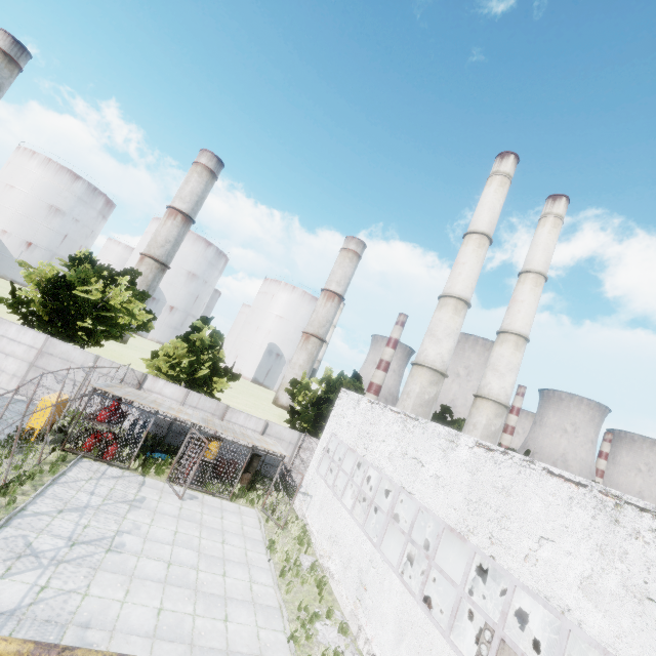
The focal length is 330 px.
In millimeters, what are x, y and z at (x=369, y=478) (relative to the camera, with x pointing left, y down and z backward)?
(-2840, 10272, -22438)

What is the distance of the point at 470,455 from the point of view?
10641mm

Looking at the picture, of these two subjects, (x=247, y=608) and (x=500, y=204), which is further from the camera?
(x=500, y=204)

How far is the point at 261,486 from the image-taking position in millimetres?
20578

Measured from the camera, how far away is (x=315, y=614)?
38.4ft

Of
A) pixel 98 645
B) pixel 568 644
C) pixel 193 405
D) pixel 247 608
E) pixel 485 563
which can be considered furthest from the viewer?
pixel 193 405

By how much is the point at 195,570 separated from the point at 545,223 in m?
36.7

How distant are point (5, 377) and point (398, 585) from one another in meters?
23.5

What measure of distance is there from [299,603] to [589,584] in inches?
372

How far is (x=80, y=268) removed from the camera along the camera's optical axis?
73.3 feet

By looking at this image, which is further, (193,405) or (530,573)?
(193,405)

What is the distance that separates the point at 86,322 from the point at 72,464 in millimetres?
12299

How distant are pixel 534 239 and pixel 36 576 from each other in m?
38.5

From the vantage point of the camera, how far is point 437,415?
1182 inches

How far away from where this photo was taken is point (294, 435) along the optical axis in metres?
24.7

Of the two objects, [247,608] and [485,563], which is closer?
[247,608]

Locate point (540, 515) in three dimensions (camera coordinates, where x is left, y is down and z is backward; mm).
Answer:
(-5238, 4607, -8078)

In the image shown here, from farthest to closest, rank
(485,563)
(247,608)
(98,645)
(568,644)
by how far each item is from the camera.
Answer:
(485,563)
(247,608)
(98,645)
(568,644)

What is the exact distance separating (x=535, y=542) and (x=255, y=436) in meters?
16.2

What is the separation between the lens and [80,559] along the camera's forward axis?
983 centimetres

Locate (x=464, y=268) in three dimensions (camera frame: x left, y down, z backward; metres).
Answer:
(-11.32, -4.96, -27.12)

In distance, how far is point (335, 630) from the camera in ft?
36.7

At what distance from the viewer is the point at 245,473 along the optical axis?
790 inches
